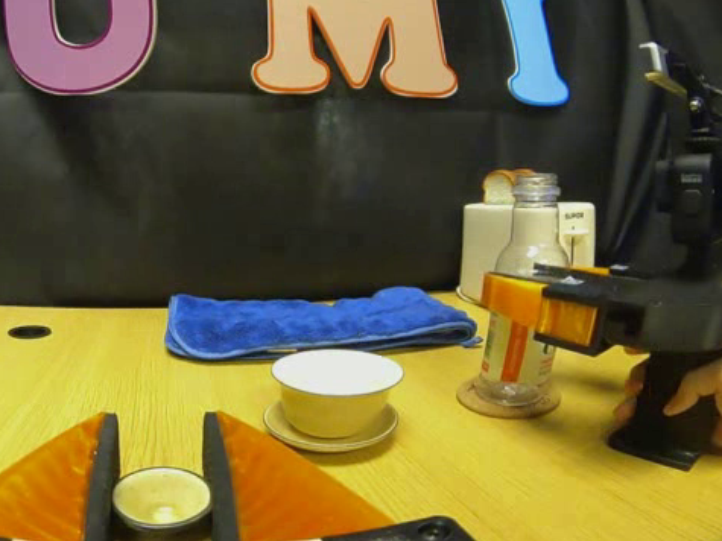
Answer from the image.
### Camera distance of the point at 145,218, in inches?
23.4 inches.

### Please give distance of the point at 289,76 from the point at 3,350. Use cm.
53.1 centimetres.

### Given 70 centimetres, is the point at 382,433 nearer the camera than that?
Yes.

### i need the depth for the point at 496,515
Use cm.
23.4 centimetres.

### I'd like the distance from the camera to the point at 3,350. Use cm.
39.9 centimetres.

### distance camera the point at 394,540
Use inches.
3.3 inches.

